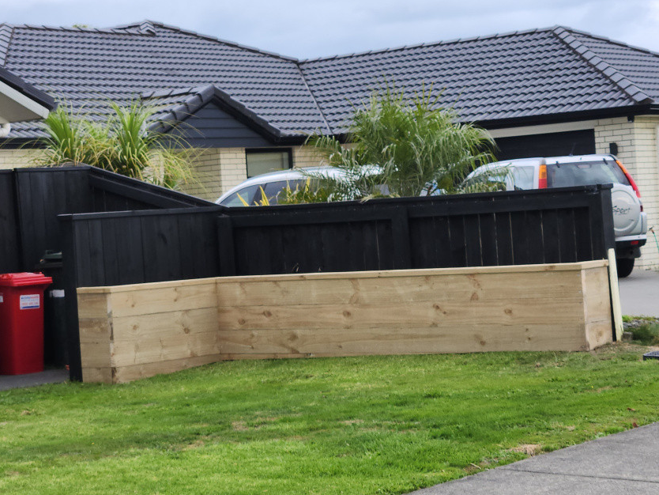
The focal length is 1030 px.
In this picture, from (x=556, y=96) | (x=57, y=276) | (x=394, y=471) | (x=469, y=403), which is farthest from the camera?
(x=556, y=96)

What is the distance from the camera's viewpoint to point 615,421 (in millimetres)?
6718

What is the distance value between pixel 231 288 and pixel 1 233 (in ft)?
9.38

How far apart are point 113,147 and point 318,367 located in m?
5.26

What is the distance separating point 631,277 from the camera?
17.6 metres

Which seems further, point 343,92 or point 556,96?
point 343,92

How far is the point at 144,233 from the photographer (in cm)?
1044

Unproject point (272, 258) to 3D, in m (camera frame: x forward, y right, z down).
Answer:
(11.03, -0.61, 0.11)

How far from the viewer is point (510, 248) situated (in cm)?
1006

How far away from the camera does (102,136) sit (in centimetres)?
1385

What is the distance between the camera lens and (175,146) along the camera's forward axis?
18685mm

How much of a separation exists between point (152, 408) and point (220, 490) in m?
3.04

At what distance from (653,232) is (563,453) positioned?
14.4 metres

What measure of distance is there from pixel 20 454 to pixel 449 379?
362 cm

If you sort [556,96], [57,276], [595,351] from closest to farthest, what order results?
1. [595,351]
2. [57,276]
3. [556,96]

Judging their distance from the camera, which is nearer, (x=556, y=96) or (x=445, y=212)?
(x=445, y=212)

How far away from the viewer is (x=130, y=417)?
8.07m

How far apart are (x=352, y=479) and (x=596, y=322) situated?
4893mm

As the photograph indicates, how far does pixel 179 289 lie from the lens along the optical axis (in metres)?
10.5

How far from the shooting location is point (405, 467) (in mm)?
5785

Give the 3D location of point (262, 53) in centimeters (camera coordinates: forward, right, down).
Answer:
(2718, -175, -509)

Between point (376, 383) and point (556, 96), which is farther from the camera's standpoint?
point (556, 96)

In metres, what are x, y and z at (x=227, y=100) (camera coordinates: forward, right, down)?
(20.21, -2.00, -2.86)
